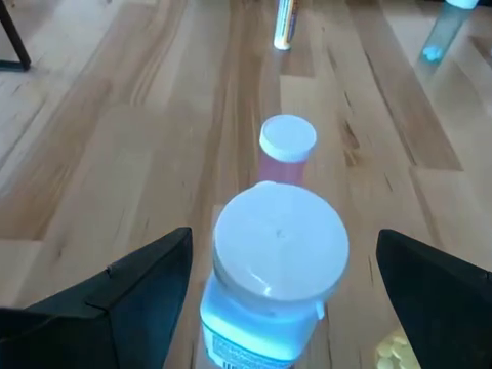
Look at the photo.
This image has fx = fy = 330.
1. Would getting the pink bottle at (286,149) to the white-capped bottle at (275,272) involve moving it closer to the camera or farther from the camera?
closer
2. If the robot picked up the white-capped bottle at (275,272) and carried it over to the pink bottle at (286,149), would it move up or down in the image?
up
